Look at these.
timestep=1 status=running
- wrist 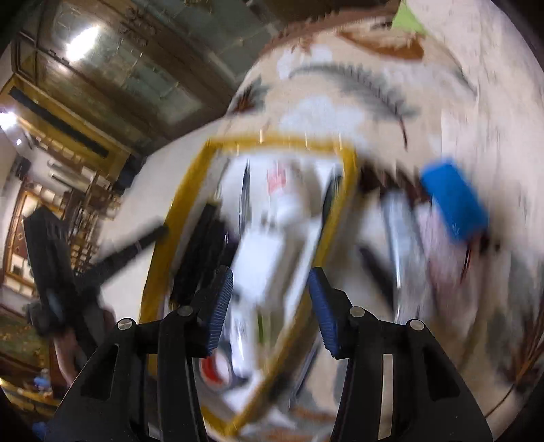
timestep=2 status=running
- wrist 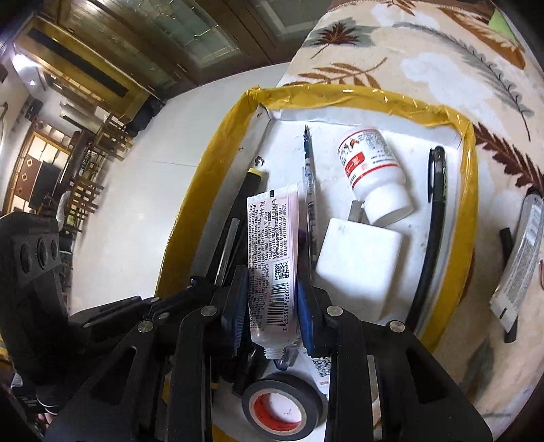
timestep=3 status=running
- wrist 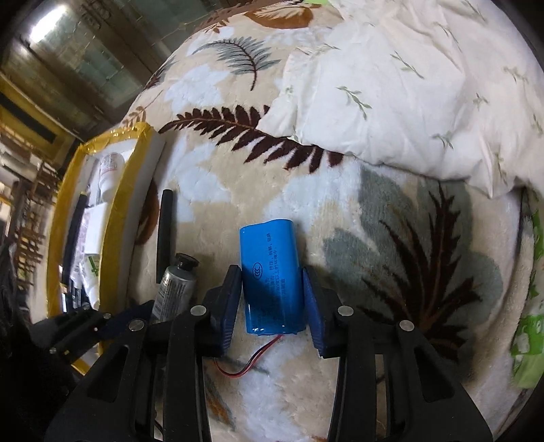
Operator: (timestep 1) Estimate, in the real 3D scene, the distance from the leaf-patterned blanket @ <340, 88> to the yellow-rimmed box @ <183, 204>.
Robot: 9.8 in
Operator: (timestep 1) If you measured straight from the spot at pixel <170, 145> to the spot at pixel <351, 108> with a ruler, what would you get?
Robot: 77.4 in
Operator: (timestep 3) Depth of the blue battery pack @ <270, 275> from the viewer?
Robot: 4.3 in
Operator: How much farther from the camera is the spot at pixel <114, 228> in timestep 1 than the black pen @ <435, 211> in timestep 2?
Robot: 74.9 in
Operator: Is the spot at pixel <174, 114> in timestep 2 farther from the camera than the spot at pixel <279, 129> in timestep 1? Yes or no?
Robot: yes
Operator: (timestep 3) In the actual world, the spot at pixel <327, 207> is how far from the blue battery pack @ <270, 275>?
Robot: 2.1 in
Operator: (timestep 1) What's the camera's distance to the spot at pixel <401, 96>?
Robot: 6.7 in
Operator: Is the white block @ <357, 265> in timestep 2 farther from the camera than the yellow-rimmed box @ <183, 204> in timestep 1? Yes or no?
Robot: no
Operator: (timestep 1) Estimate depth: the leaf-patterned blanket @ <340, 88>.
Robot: 8.7 in
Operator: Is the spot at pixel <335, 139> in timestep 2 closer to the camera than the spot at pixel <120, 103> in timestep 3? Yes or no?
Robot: yes
